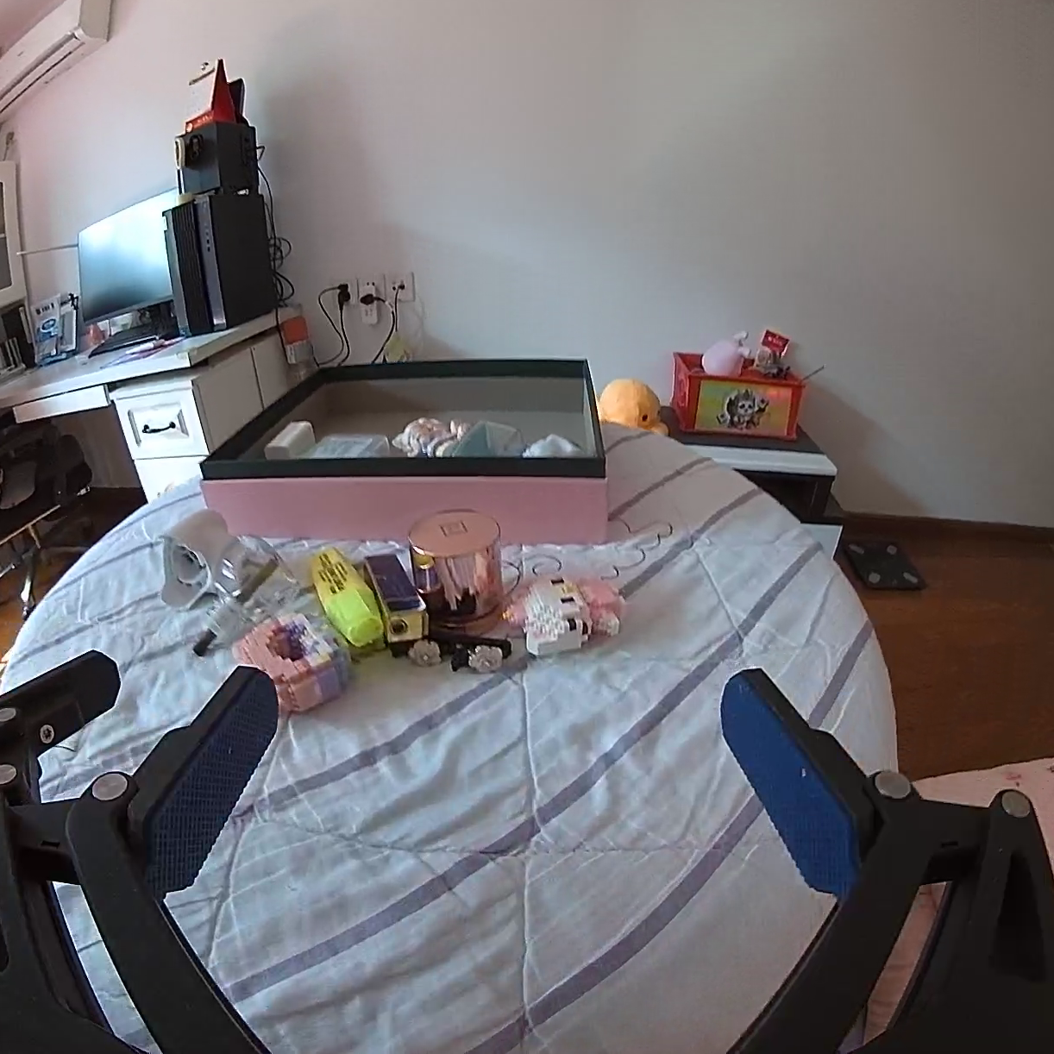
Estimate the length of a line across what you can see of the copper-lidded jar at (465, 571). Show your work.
True size ≈ 4.3 cm
Edges: (413, 575), (501, 570)
Size in the image = sqrt((501 - 413)^2 + (575 - 570)^2) = 88 px
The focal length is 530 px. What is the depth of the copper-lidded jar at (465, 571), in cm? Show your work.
Depth = focal length * true size / size in the image = 530 * 4.3 / 88 = 25.9 cm
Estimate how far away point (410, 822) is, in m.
0.172
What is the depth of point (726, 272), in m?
1.220
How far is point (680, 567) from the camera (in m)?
0.294
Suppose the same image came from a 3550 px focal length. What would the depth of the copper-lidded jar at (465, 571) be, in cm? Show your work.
Depth = focal length * true size / size in the image = 3550 * 4.3 / 88 = 173.5 cm
